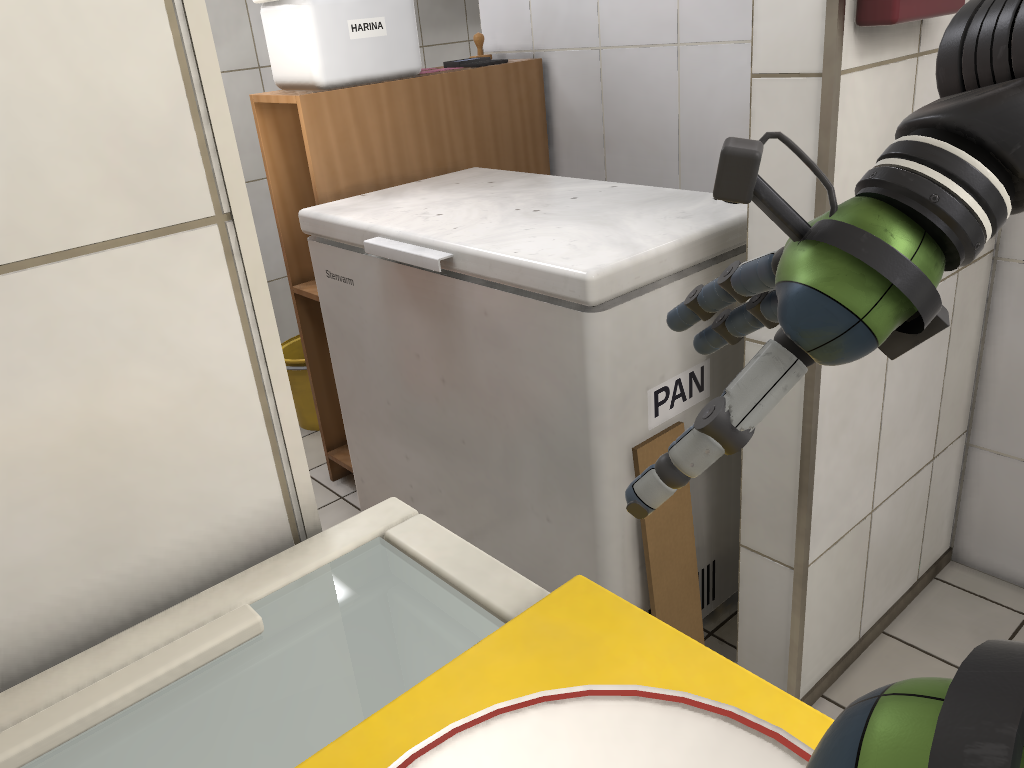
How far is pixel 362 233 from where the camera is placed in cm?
166.5

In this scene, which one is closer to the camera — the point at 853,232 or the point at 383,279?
the point at 853,232

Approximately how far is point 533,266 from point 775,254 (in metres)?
0.894

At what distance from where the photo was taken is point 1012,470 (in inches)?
66.59

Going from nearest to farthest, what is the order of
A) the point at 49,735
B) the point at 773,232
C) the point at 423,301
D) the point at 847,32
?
1. the point at 49,735
2. the point at 847,32
3. the point at 773,232
4. the point at 423,301

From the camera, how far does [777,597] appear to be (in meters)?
1.425

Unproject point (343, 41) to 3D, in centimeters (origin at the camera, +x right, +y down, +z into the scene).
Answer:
(-37.9, -77.0, 187.4)

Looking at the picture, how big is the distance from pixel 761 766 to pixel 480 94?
2052 mm

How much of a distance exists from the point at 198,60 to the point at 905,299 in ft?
1.476

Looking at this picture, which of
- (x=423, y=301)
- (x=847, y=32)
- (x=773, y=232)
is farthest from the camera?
(x=423, y=301)

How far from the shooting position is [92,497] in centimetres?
57.0

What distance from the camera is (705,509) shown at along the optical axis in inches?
62.97

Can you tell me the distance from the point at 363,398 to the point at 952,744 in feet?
6.023

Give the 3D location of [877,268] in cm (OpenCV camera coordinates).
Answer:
(14.9, -4.7, 34.1)

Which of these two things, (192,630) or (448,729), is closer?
(448,729)

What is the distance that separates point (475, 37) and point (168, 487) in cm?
202.5

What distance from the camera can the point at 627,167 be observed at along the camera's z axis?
2178mm

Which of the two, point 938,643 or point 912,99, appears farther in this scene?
point 938,643

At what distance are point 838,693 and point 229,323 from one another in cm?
139.1

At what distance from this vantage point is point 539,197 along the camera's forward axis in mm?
1727

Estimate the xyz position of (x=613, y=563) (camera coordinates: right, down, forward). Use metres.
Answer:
(0.176, 0.311, 1.447)

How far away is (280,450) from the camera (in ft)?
2.160

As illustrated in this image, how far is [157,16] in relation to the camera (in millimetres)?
521
